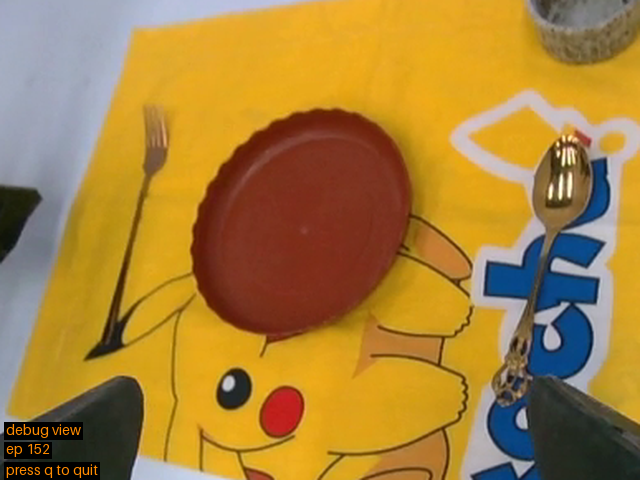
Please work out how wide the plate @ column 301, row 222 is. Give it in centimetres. 17.5 centimetres
